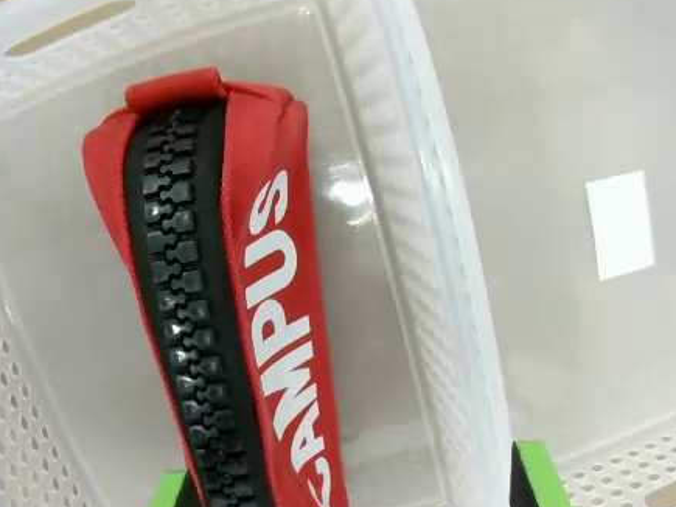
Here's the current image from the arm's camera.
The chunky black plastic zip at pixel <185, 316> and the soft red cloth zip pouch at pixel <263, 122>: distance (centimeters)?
6.4 centimetres
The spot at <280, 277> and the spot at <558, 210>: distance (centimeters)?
13.8 centimetres
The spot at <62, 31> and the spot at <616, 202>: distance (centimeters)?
26.1 centimetres
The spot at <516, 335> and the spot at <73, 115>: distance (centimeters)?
23.3 centimetres
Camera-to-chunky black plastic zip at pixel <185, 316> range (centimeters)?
14.8 centimetres
